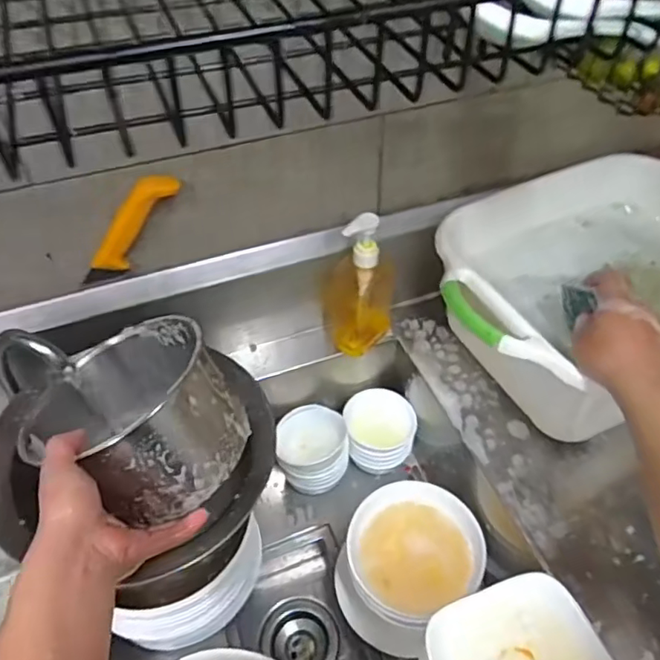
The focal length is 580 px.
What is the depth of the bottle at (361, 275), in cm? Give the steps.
Endpoints: (357, 216), (357, 356)
Real size ≈ 19.0 cm
Size in pixels = 356 - 216 = 140 px
Depth = focal length · real size / size in pixels = 580 · 19.0 / 140 = 78.7 cm
